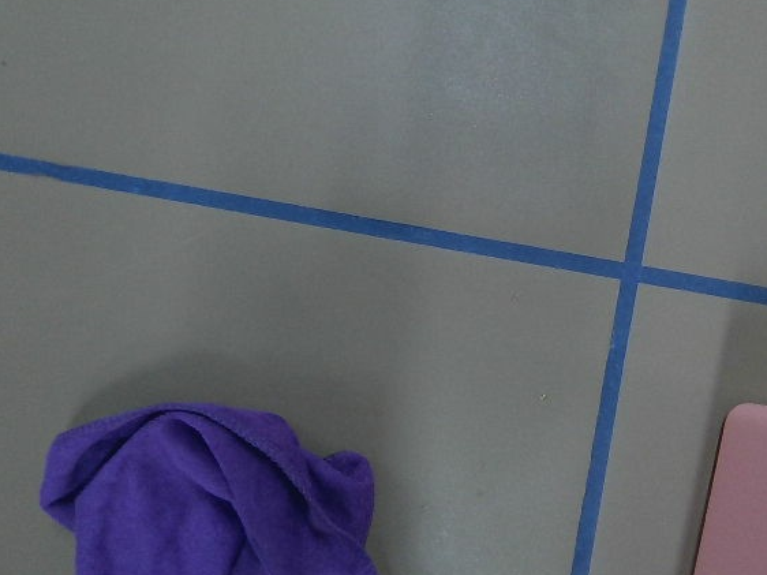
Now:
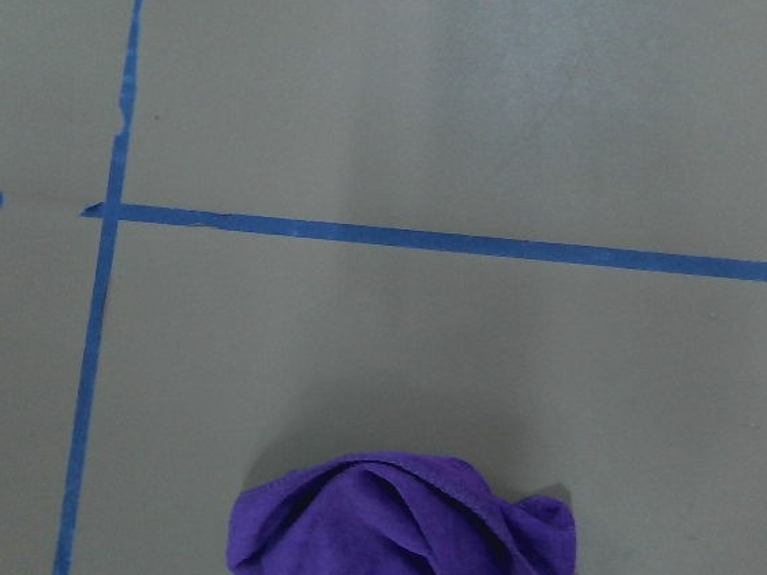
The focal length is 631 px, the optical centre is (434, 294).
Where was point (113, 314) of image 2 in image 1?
out of view
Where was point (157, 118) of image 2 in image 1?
[4, 64]
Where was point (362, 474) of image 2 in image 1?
[172, 422]
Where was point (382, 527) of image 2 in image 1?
[190, 472]
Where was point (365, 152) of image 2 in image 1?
[209, 117]
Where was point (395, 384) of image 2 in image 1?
[221, 341]
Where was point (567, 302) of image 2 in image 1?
[387, 275]
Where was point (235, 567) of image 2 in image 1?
[48, 506]
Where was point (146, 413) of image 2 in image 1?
out of view
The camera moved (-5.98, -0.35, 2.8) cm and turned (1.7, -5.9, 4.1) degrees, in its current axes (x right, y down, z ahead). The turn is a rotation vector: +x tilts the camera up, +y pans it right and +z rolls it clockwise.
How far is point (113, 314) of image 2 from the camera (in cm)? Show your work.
Same point in image 1: out of view, so can't triangulate
Depth: about 36.5 cm
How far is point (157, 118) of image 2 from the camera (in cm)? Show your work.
Same point in image 1: (4, 64)
Lens distortion: small
Corrected for the turn = (4, 64) rotated by (-1.7, 5.9, -4.1) degrees = (83, 125)
Disparity in x = 83 - 157 = -74 px
Pixels from centre = 83 - 434 = -351 px
Depth = (focal length * move right - pixels from centre * move ahead) / disparity = (631 * (-5.98) - (-351) * 2.8) / (-74) = (-3773.38 - (-982.8)) / (-74) = -2790.58 / (-74) = 37.7 cm
